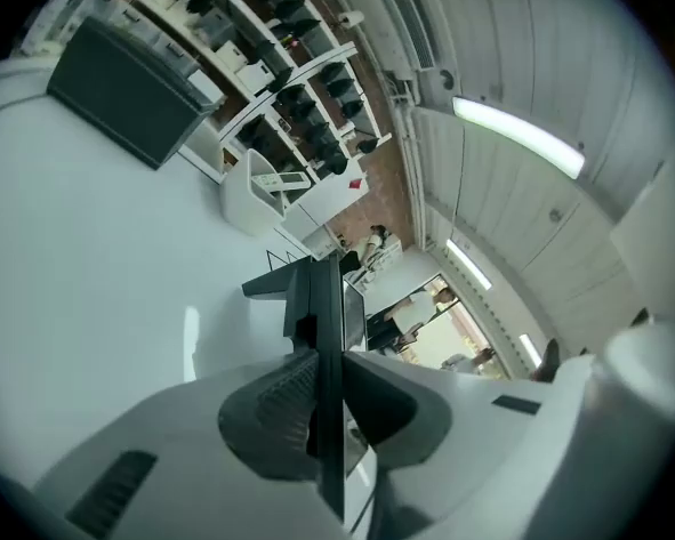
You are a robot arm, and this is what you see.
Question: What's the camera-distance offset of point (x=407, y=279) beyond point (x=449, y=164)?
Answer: 8.8 feet

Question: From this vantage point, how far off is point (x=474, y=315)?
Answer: 12.8 feet

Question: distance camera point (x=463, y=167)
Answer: 6.8 feet

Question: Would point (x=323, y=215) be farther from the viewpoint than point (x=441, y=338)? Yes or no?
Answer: no

